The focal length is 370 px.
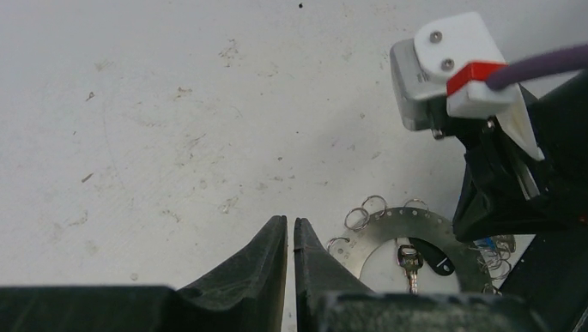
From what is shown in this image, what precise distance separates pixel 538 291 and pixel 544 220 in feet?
0.37

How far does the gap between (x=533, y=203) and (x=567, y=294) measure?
19.8 centimetres

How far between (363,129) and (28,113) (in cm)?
34.3

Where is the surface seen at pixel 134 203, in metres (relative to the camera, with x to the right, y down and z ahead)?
(-0.148, 0.035, 0.346)

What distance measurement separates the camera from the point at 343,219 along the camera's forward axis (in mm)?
334

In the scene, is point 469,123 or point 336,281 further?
point 469,123

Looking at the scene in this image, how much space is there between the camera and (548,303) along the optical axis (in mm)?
299

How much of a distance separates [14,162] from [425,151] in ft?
1.32

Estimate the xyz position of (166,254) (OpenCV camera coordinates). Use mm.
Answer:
(-113, 78, 327)

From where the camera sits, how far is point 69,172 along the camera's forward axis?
14.19 inches

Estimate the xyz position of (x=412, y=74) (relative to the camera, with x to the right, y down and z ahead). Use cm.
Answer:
(5.2, -4.0, 16.2)

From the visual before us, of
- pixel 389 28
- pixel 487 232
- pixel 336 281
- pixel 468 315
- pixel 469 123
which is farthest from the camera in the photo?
pixel 389 28

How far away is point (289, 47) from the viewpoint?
411mm

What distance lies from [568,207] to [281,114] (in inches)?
10.13

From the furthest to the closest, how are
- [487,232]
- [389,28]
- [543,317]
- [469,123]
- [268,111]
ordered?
[389,28]
[268,111]
[543,317]
[487,232]
[469,123]

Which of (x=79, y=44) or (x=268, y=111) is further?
(x=79, y=44)

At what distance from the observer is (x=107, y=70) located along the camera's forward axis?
40.6cm

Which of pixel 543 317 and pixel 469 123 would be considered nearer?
pixel 469 123

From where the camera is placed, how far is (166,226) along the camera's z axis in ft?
1.11

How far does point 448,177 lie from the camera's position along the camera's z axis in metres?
0.35

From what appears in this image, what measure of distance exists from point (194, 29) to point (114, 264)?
0.26 metres

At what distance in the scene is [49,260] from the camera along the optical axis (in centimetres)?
32.8

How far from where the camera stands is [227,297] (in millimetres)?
71
